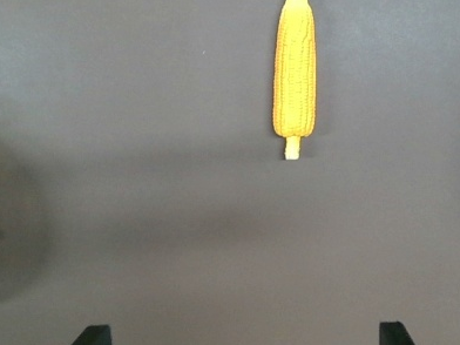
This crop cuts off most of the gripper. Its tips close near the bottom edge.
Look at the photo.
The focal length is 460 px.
The end-effector-frame vertical offset from the gripper line to the corn comes out to 8.4 centimeters up.
The corn appears at a camera distance of 53.4 centimeters.
To line the gripper up with the corn, it needs to move 3.4 centimeters right.
